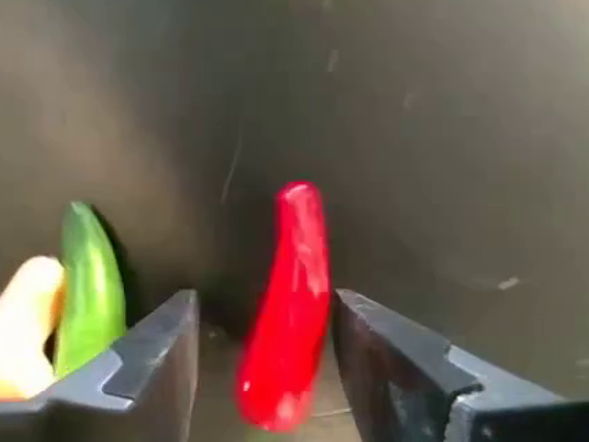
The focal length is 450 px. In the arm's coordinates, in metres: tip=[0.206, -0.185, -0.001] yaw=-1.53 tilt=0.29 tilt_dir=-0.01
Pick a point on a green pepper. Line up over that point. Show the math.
Green pepper: pixel (88, 293)
Going straight down, the gripper lands at: (277, 309)
Offset right in the image: about -0.045 m
Offset up in the image: about 0.005 m
Image right, in the arm's axes = (cos(yaw), sin(yaw)) = (cos(-1.53), sin(-1.53)) = (0.041, -0.999)
Image up, in the arm's axes = (-sin(yaw), cos(yaw)) = (0.999, 0.041)
Move = offset right * image right + offset up * image up = -0.045 * (0.041, -0.999) + 0.005 * (0.999, 0.041) = (0.003, 0.045) m
Goal = tip + move = (0.206, -0.185) + (0.003, 0.045) = (0.209, -0.140) m
Length of the move = sqrt(0.003^2 + 0.045^2) = 0.045 m
Lined up before moving (within 0.02 m)? 0.045 >= 0.02, so no
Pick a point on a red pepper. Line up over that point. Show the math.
Red pepper: pixel (291, 300)
Going straight down, the gripper lands at: (277, 309)
Offset right in the image: about 0.002 m
Offset up in the image: about 0.004 m
Image right, in the arm's axes = (cos(yaw), sin(yaw)) = (cos(-1.53), sin(-1.53)) = (0.041, -0.999)
Image up, in the arm's axes = (-sin(yaw), cos(yaw)) = (0.999, 0.041)
Move = offset right * image right + offset up * image up = 0.002 * (0.041, -0.999) + 0.004 * (0.999, 0.041) = (0.004, -0.002) m
Goal = tip + move = (0.206, -0.185) + (0.004, -0.002) = (0.210, -0.187) m
Length of the move = sqrt(0.004^2 + (-0.002)^2) = 0.004 m
Lined up before moving (within 0.02 m)? 0.004 < 0.02, so yes
